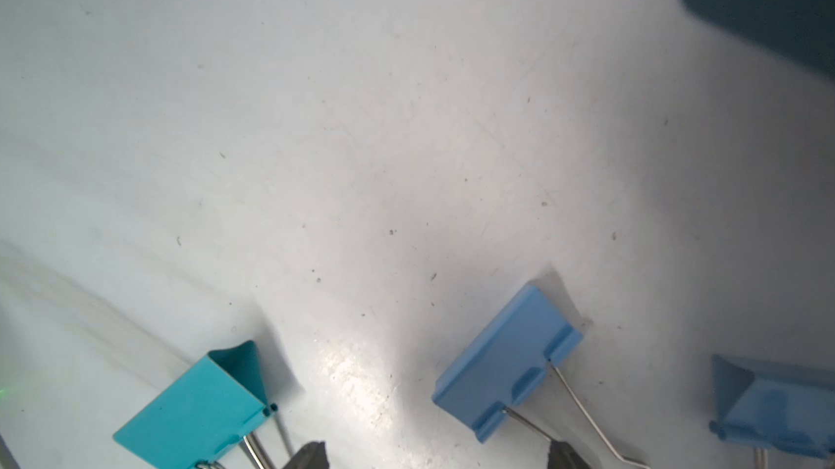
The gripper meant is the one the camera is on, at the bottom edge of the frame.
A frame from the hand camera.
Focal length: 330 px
how far the blue clip at (211, 408) from gripper fingers Answer: About 0.089 m.
